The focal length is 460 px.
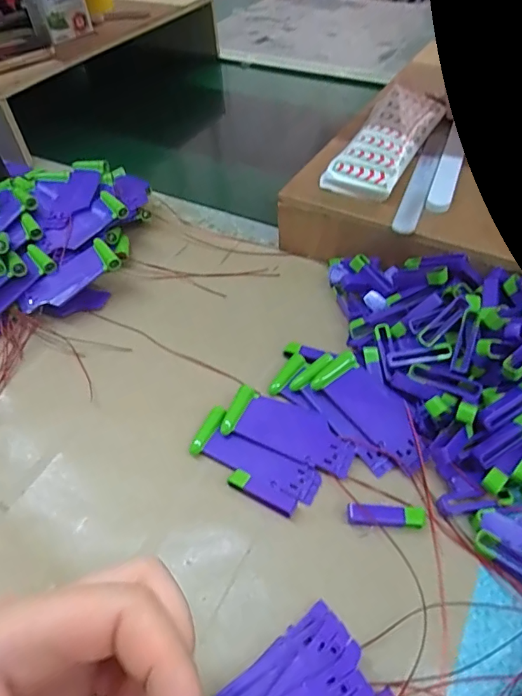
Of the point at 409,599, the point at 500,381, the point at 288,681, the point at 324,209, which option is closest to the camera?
the point at 288,681

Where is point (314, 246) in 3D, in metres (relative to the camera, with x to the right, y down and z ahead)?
(0.051, -0.096, 0.440)

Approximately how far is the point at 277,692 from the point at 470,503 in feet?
0.49

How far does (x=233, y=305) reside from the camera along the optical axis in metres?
0.41

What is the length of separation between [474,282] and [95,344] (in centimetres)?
30.9

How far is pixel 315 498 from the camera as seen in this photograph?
0.30 meters

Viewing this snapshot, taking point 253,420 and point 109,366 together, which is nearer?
point 253,420

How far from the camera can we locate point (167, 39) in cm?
72.3

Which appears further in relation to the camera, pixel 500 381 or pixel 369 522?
pixel 500 381

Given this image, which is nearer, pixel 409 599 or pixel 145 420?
pixel 409 599

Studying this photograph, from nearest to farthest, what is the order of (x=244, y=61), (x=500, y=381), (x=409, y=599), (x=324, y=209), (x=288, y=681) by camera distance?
(x=288, y=681) → (x=409, y=599) → (x=500, y=381) → (x=324, y=209) → (x=244, y=61)

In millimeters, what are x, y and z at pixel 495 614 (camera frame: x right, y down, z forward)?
(126, 144, 251)

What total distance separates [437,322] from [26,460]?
30.8 centimetres

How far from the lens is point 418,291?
0.37 meters

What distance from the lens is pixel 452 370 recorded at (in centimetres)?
32.0

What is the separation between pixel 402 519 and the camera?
0.28 m

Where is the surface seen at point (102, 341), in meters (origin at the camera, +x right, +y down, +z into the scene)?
(-0.133, -0.005, 0.391)

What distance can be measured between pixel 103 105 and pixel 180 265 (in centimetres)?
42.1

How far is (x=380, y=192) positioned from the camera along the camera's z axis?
0.39m

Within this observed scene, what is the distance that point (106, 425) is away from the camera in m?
0.34

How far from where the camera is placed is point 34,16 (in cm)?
60.5

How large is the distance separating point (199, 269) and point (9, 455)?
0.22 meters

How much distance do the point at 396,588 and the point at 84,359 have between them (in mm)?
281
